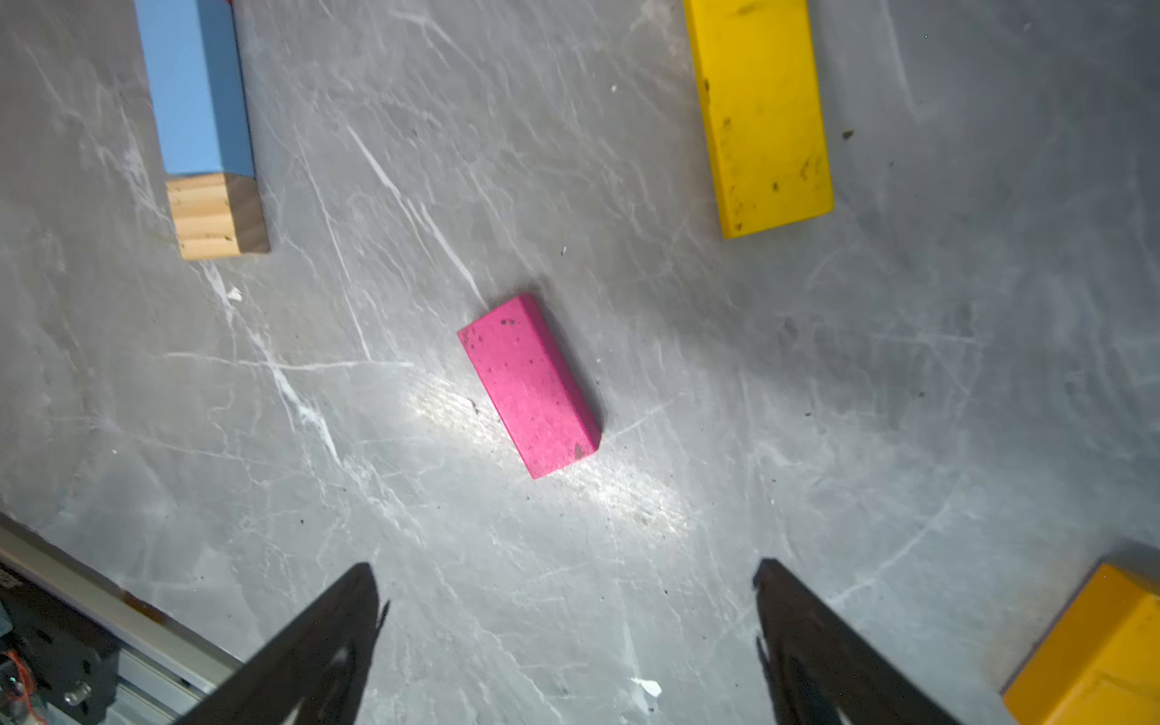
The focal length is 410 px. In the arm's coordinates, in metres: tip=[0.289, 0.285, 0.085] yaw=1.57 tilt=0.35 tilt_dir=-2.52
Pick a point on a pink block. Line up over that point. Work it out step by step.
Pink block: at (531, 385)
Going straight down, the gripper lands at: (606, 455)
Offset right in the picture ≈ -0.026 m
Offset up in the picture ≈ 0.029 m
Picture right, in the arm's axes = (cos(yaw), sin(yaw)) = (cos(1.57), sin(1.57)) = (0.001, 1.000)
Picture up, in the arm's axes = (-sin(yaw), cos(yaw)) = (-1.000, 0.001)
Move = offset right × picture right + offset up × picture up = -0.026 × (0.001, 1.000) + 0.029 × (-1.000, 0.001) = (-0.029, -0.026) m
Goal = tip + move = (0.289, 0.285) + (-0.029, -0.026) = (0.260, 0.259) m
Length of the move = √((-0.029)² + (-0.026)²) = 0.039 m
Already lined up (within 0.02 m)? 0.039 ≥ 0.02, so no
